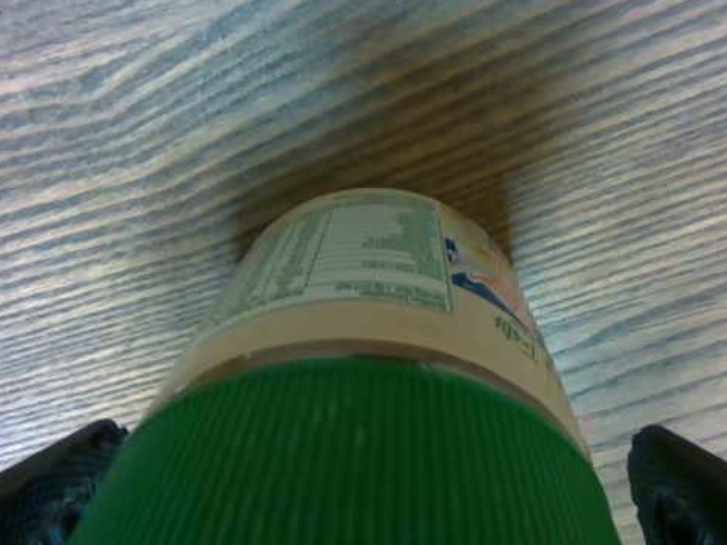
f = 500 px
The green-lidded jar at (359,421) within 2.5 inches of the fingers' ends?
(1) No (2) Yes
2
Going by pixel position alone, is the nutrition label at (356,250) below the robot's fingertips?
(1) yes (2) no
2
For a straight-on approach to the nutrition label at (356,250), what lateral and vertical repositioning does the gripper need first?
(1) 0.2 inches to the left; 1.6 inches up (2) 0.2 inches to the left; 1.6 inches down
1
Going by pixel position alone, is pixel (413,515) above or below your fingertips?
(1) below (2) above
1
